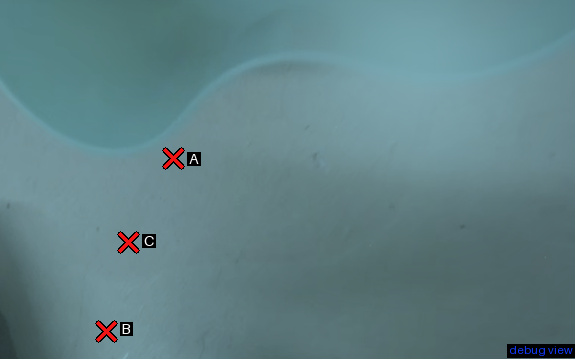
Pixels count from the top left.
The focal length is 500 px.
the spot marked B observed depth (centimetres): 15.3
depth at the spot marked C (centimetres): 15.7
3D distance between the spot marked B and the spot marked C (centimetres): 2.8
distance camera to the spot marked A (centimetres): 15.7
